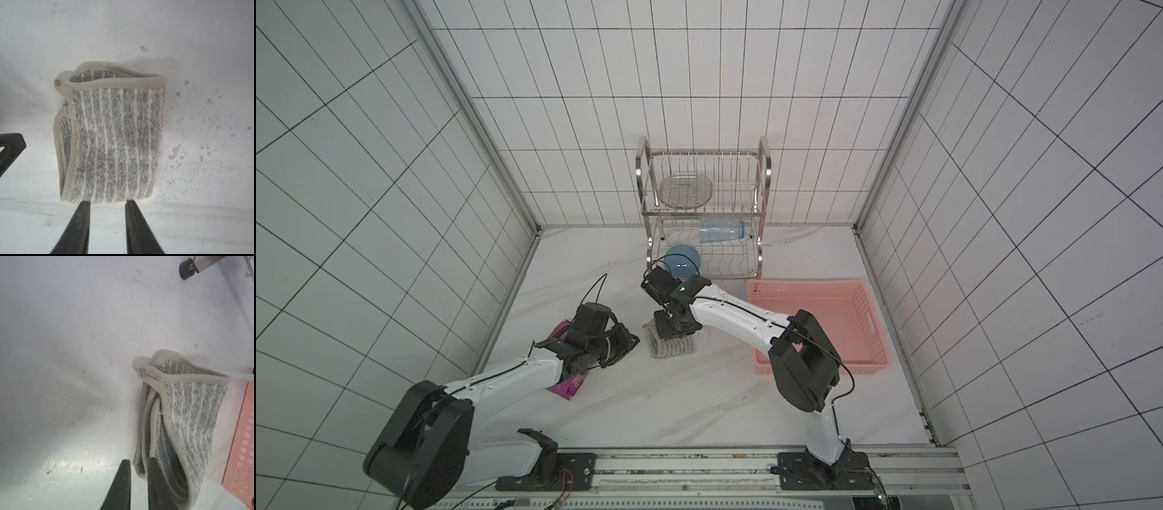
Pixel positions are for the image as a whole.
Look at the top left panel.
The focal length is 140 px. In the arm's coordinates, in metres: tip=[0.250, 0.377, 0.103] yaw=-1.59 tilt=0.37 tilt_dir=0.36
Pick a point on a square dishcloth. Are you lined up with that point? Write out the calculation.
Square dishcloth: pixel (114, 141)
Where the gripper would land: (119, 165)
Gap right in the image ≈ -0.007 m
Gap up in the image ≈ 0.027 m
Image right, in the arm's axes = (cos(yaw), sin(yaw)) = (cos(-1.59), sin(-1.59)) = (-0.019, -1.000)
Image up, in the arm's axes = (-sin(yaw), cos(yaw)) = (1.000, -0.019)
Move = gap right × image right + gap up × image up = -0.007 × (-0.019, -1.000) + 0.027 × (1.000, -0.019) = (0.027, 0.006) m
Target = tip + move = (0.250, 0.377) + (0.027, 0.006) = (0.277, 0.383) m
Length of the move = √(0.027² + 0.006²) = 0.028 m
Lined up (within 0.02 m)? 0.028 ≥ 0.02, so no
